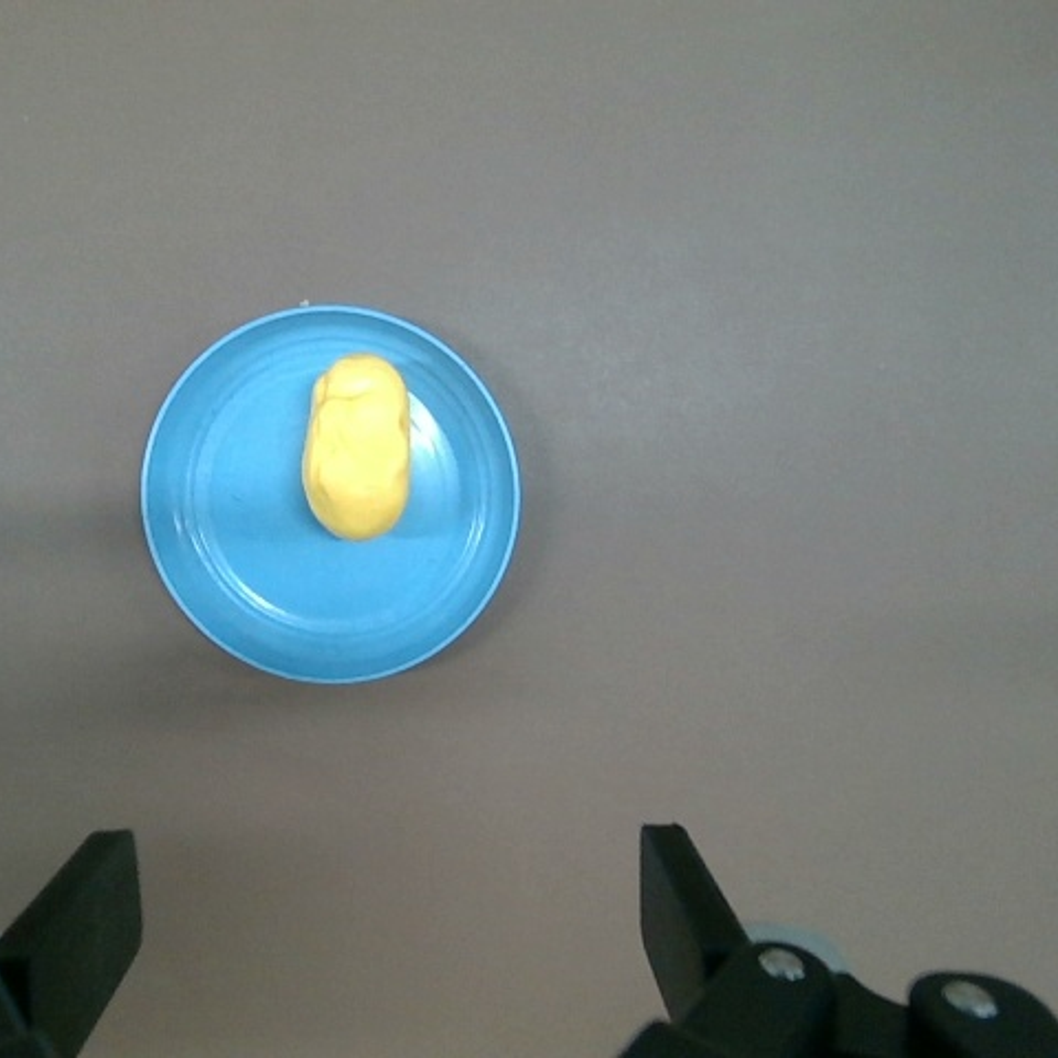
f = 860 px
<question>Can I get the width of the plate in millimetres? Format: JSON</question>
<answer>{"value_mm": 200}</answer>
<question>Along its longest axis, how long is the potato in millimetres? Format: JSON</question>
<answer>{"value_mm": 93}</answer>
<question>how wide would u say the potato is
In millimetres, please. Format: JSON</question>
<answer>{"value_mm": 51}</answer>
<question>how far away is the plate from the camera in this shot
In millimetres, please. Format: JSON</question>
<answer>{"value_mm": 463}</answer>
